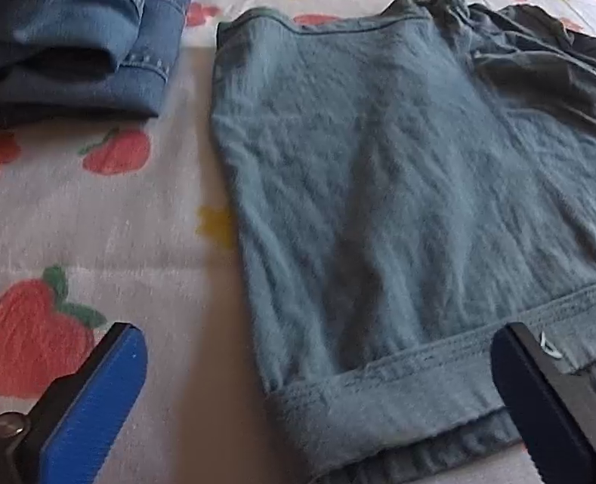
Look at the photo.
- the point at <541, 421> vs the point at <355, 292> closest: The point at <541, 421>.
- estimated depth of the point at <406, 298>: 15.4 cm.
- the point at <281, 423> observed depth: 11.9 cm.
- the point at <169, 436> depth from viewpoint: 12.5 cm.
